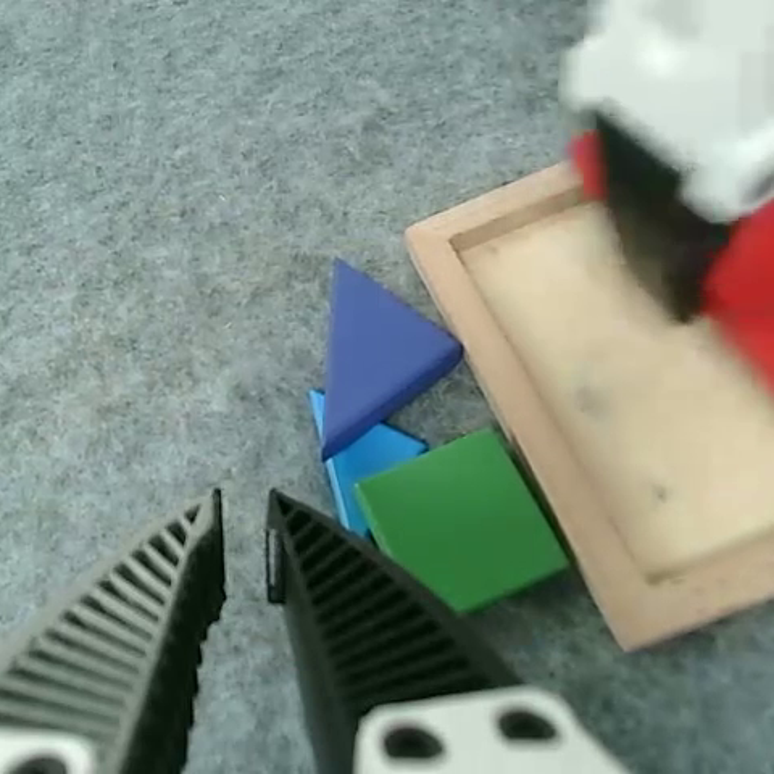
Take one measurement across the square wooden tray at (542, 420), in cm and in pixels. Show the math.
Physical size ≈ 12.6 cm
Edges: (522, 179), (751, 605)
Size in the image = √((751 - 522)² + (605 - 179)²) = 484 px
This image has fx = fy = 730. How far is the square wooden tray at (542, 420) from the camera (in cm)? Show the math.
Depth = focal length · physical size / size in the image = 730 · 12.6 / 484 = 19.0 cm
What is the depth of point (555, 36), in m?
0.24
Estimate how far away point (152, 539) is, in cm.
11.2
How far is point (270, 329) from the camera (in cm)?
21.4
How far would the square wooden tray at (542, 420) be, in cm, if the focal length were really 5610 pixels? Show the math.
Depth = focal length · physical size / size in the image = 5610 · 12.6 / 484 = 146.0 cm
